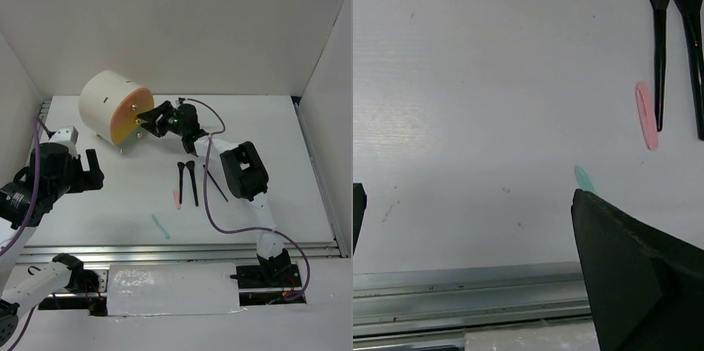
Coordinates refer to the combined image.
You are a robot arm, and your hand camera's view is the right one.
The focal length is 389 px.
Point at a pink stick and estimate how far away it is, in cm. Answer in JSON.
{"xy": [646, 115], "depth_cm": 44.8}
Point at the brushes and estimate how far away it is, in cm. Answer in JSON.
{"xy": [658, 49], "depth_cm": 45.0}
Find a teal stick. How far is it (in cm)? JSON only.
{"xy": [585, 178], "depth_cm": 43.8}
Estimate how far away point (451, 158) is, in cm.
41.4
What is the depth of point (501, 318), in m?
0.42
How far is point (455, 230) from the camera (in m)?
0.41
